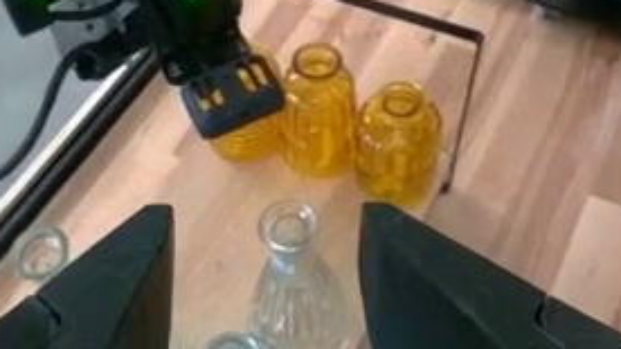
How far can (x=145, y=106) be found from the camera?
700mm

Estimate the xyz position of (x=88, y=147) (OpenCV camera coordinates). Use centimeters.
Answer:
(-21.1, -2.5, 67.3)

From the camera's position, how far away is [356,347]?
1.857 feet

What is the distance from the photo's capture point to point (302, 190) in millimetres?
593

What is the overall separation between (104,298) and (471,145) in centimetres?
61.8

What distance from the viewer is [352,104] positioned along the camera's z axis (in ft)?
1.824

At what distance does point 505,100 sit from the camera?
69.6cm

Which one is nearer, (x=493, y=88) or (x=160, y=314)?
(x=160, y=314)

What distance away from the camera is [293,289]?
1.504 feet

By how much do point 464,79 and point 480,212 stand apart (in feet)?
0.479

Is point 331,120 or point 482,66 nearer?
point 331,120

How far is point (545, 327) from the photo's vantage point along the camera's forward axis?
7.3 centimetres

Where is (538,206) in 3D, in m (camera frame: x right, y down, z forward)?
(0.184, 0.024, 0.631)

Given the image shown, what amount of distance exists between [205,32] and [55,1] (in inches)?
3.95

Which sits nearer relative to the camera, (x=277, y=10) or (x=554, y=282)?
(x=554, y=282)

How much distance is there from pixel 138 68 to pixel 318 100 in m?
0.267

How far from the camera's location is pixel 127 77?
28.02 inches
